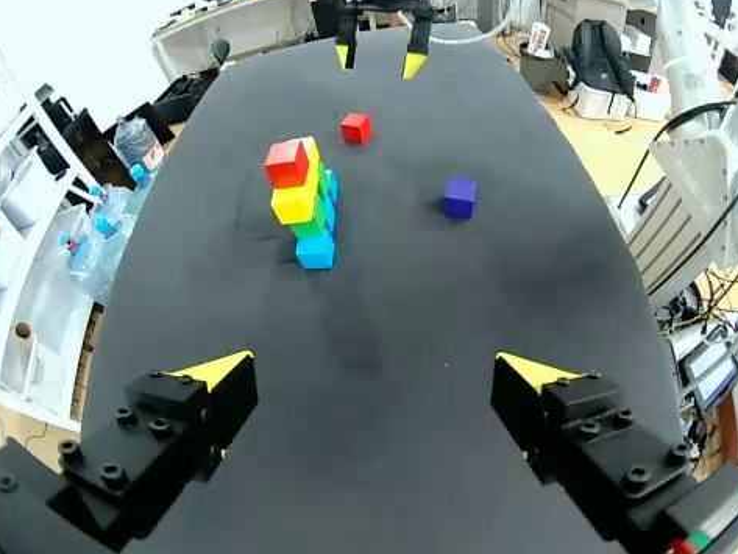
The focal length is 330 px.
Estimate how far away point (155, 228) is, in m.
0.421
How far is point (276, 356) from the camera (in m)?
0.290
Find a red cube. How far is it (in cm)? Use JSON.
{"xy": [286, 164], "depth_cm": 26.7}
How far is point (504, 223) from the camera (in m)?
0.340
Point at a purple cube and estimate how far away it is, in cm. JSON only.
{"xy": [459, 198], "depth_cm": 33.0}
